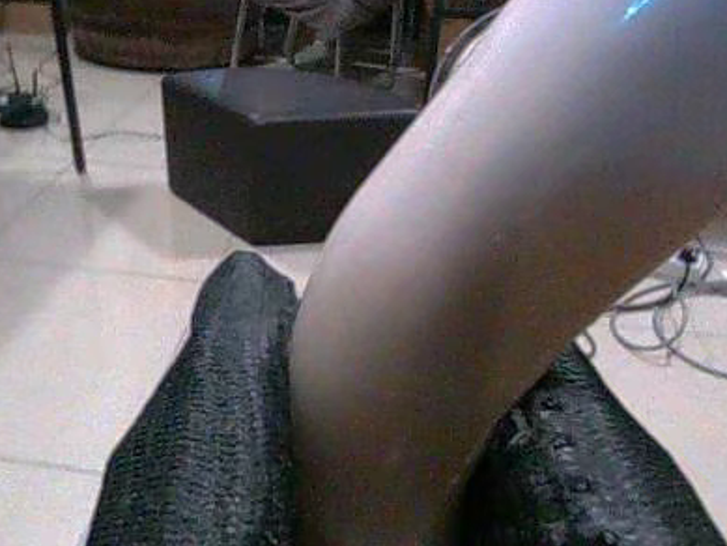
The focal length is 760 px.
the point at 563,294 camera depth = 63 mm
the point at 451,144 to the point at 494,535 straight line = 33 mm
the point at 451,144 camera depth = 64 mm
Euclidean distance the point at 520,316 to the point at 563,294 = 4 mm
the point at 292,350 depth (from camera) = 74 mm
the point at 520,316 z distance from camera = 63 mm
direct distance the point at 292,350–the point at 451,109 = 27 mm
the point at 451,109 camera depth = 65 mm
